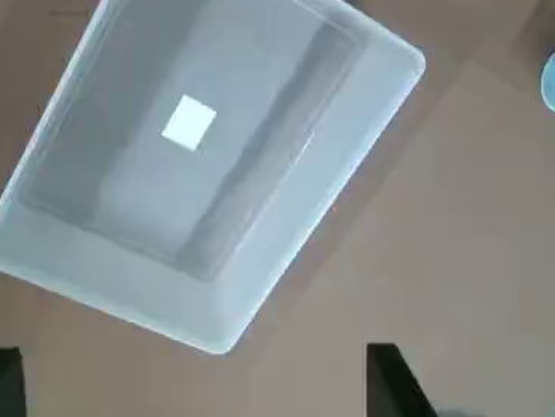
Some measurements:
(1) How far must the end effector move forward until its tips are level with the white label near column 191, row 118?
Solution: 40.5cm ahead.
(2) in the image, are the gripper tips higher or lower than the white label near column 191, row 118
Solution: In the image, the gripper tips appear lower than the white label near column 191, row 118.
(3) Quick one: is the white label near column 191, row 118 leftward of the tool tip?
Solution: yes
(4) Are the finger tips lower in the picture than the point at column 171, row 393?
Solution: No.
